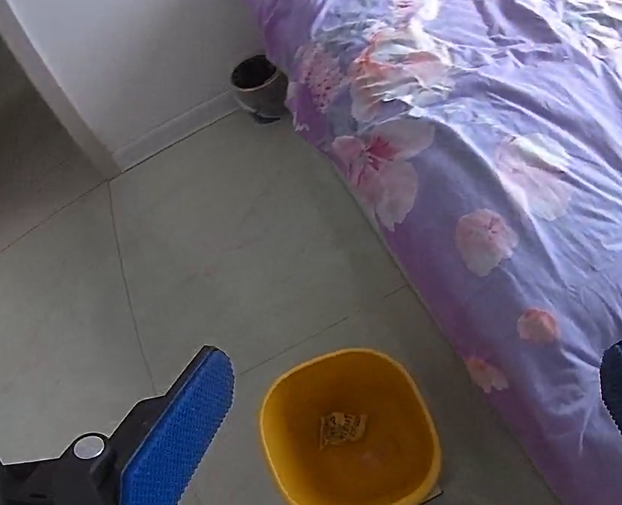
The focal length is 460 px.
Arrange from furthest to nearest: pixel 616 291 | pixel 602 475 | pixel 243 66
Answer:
pixel 243 66 > pixel 616 291 > pixel 602 475

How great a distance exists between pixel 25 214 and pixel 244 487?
1.23 meters

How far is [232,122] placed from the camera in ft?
4.58

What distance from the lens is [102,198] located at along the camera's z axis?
1.38 metres

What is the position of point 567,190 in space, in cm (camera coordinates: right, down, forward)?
(31.0, -7.4, 49.2)

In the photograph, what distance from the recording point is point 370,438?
0.73m

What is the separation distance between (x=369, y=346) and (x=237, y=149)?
0.71m

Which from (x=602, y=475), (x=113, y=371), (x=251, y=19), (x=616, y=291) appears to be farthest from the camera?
(x=251, y=19)

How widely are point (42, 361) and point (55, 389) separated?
108mm

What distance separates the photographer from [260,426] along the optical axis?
22.22 inches

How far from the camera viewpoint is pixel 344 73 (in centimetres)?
67.8

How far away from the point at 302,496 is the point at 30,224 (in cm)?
137.6

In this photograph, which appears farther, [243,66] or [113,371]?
[243,66]

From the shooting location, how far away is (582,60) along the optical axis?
61.3cm

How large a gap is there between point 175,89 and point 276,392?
101.3cm

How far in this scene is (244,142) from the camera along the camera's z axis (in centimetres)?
134.5

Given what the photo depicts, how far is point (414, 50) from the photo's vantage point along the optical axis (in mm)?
650

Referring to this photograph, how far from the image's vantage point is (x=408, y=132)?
594 mm

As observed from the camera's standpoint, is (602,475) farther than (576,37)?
No

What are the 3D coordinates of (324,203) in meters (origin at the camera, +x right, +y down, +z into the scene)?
(0.034, -0.126, 1.175)

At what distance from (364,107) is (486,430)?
0.66 metres

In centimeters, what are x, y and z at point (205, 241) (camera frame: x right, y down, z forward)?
(-28.4, -2.7, 120.7)

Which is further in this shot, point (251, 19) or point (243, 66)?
point (243, 66)
